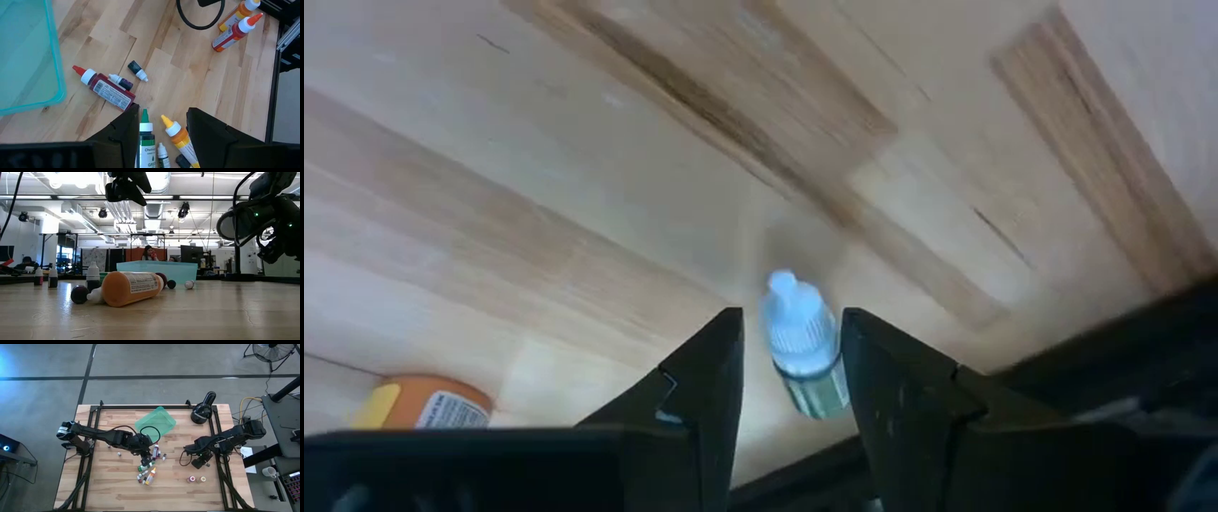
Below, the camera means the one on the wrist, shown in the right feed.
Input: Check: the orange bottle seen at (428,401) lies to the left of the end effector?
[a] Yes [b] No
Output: a
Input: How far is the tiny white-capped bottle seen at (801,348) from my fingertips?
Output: 0.5 cm
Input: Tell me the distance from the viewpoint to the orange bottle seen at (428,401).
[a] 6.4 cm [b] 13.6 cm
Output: b
